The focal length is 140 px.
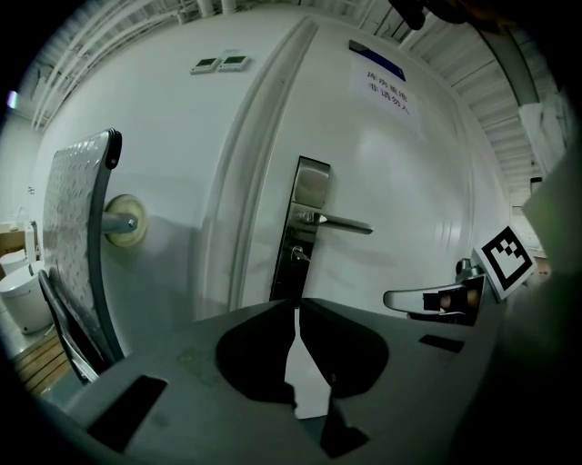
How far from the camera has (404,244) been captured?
0.324m

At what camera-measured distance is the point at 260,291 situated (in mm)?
275

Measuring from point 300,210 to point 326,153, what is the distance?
14.5 cm

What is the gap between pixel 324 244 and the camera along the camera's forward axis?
0.289 m

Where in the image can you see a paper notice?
(384, 88)

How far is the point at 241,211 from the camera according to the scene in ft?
0.892

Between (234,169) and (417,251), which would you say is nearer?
(234,169)

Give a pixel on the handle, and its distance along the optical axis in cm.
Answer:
(343, 222), 22.5 cm

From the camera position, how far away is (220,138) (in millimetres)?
259

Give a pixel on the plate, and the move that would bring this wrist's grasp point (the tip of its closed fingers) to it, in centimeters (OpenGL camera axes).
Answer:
[306,227], offset (1.8, 6.2, -15.6)

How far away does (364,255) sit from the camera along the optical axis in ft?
1.000

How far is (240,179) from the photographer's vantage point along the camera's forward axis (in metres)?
0.267

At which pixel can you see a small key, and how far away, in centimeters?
[298,255], 27.1 centimeters

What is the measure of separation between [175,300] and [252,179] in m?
0.364

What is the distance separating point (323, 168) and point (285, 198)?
0.334 ft

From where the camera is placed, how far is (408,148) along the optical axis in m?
0.310

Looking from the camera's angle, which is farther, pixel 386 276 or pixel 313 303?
pixel 386 276

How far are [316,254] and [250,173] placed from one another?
0.730 ft

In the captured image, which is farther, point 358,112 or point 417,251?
point 417,251

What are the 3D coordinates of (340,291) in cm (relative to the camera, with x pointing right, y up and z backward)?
(11.3, -14.2, -30.2)

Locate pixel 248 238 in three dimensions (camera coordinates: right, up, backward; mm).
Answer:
(-89, -14, -269)
